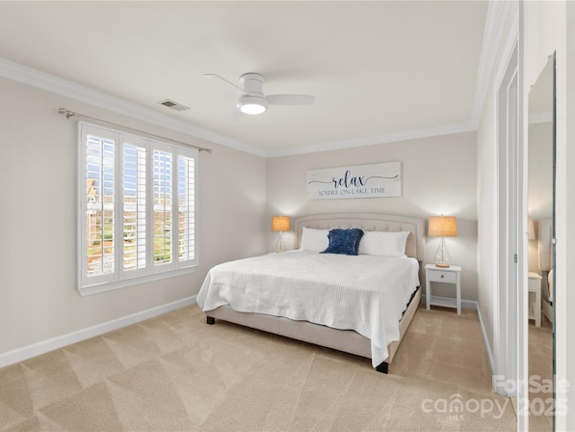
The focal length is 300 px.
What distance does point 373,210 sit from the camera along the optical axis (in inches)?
193

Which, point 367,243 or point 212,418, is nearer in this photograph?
point 212,418

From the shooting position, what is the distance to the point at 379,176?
4800mm

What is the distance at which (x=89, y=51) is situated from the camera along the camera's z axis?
2.37 meters

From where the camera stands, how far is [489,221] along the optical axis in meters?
2.59

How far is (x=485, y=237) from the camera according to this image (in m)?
2.89

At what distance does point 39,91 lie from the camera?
2767mm

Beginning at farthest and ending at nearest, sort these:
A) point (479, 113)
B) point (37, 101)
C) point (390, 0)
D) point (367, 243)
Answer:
point (367, 243) → point (479, 113) → point (37, 101) → point (390, 0)

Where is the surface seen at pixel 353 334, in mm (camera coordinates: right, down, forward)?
(562, 999, 2542)

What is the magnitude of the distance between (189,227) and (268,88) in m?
2.22

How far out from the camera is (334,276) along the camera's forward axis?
2854 mm

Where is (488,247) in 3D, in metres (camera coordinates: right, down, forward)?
(1.76, 0.27, 2.65)

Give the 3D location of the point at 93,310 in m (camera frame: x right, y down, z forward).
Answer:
(-2.07, 1.00, 3.17)

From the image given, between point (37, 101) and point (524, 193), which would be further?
point (37, 101)

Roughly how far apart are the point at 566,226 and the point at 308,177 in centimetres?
460

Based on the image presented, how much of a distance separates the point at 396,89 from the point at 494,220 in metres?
1.62

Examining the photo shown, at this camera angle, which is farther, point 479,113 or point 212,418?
point 479,113

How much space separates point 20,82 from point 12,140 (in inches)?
21.1

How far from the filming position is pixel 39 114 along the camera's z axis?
9.08 feet

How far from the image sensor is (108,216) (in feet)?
10.6

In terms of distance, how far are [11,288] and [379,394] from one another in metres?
3.17

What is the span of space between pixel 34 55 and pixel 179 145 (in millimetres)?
1786

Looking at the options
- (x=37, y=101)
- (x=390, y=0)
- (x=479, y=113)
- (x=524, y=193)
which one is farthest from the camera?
(x=479, y=113)
